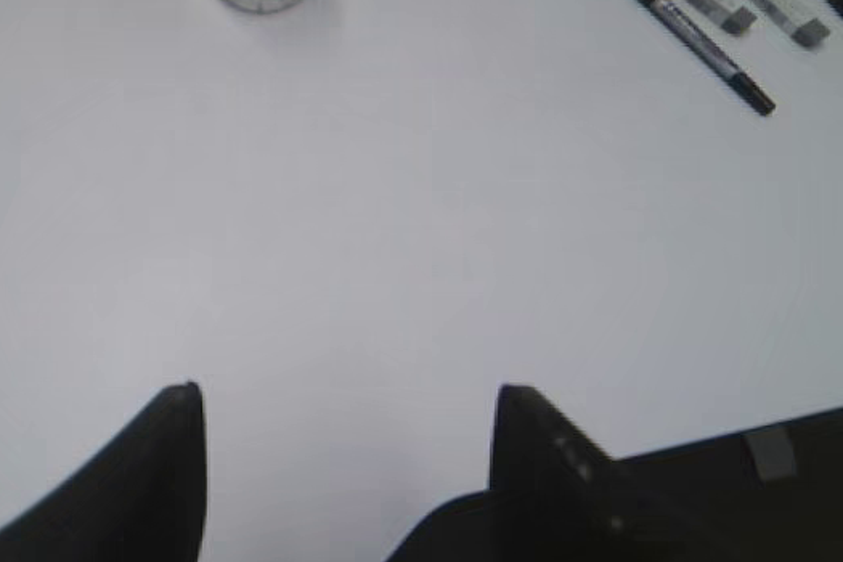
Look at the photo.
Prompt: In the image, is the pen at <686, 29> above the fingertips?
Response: yes

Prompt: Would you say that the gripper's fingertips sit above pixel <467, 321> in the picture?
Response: no

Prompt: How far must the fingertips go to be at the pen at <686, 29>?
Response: 16.6 in

